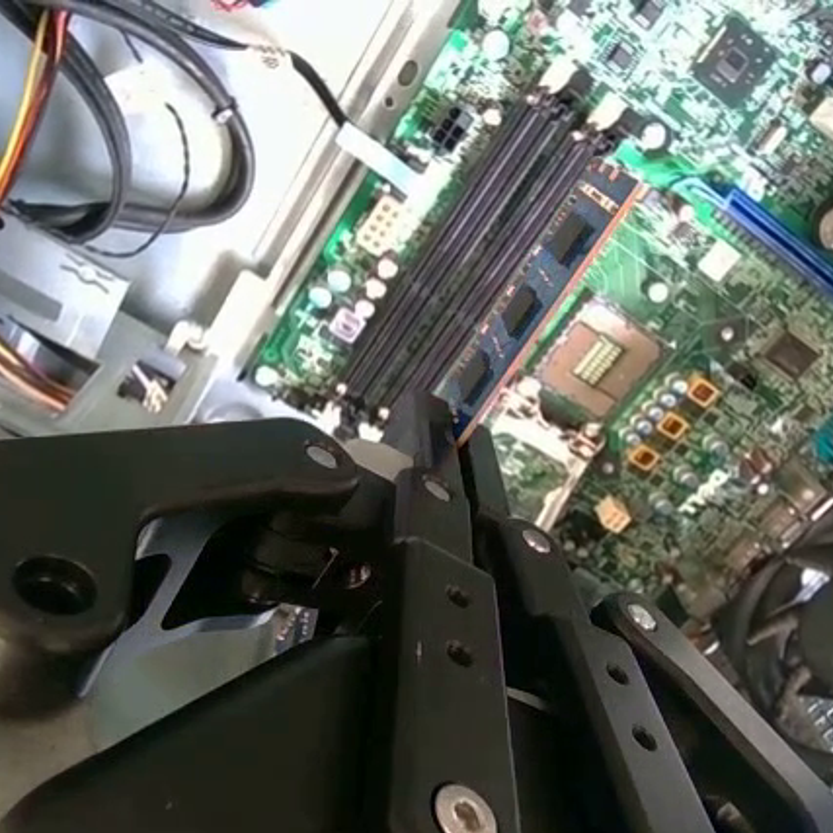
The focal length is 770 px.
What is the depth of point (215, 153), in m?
0.289
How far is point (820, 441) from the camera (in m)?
0.339
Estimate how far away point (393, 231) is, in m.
0.282
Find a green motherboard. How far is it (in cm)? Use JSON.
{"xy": [736, 356], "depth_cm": 32.1}
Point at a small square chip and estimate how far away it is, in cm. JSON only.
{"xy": [736, 59], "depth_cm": 26.6}
